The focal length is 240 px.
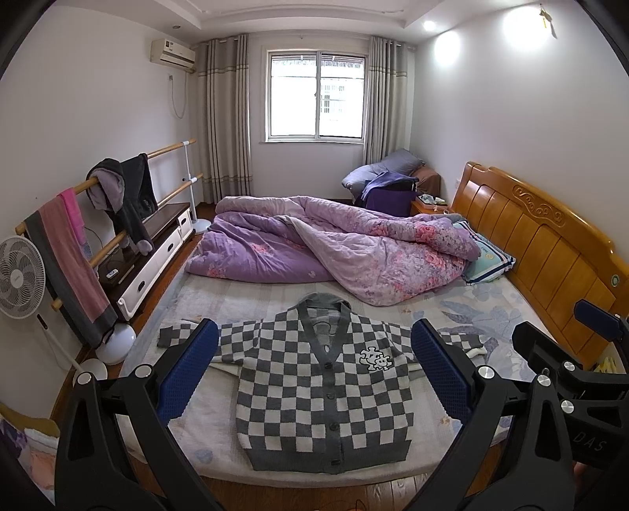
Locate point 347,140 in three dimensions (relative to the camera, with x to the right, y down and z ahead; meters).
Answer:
(0.445, -1.576, 3.069)

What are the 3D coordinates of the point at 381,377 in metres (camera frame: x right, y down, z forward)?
(0.214, 0.405, 0.698)

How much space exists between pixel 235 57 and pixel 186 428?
11.876 feet

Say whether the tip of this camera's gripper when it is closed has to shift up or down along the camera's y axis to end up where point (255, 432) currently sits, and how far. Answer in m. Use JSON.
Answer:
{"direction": "down", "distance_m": 0.455}

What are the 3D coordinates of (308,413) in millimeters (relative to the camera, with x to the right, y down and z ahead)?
(-21, 459, 589)

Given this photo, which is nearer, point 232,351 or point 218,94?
point 232,351

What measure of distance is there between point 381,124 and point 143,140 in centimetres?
289.5

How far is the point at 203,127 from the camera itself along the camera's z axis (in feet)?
9.049

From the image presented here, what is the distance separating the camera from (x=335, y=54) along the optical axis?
2455 mm

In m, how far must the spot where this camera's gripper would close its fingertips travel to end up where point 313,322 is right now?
0.797

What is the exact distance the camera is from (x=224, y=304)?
1010 millimetres

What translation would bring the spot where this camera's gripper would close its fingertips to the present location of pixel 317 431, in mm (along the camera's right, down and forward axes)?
(6, 456, 412)

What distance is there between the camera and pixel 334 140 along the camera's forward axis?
10.089 ft

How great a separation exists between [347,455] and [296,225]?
3.628ft

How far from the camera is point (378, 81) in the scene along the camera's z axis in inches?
99.13

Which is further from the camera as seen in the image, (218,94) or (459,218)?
(218,94)

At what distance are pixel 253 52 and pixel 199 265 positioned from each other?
2973 mm

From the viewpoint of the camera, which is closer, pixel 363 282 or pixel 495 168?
pixel 363 282

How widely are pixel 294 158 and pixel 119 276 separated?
261.7 centimetres

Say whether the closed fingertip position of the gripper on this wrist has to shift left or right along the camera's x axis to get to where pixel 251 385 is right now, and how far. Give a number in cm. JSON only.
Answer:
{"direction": "left", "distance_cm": 19.5}

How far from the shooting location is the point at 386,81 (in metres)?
2.512

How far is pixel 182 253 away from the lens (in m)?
2.216

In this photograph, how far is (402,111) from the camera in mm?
2780

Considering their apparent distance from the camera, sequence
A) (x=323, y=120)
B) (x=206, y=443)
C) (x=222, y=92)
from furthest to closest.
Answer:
1. (x=323, y=120)
2. (x=222, y=92)
3. (x=206, y=443)

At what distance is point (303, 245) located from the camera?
1.300m

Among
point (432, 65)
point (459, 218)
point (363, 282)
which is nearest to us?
point (363, 282)

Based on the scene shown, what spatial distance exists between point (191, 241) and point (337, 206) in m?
1.783
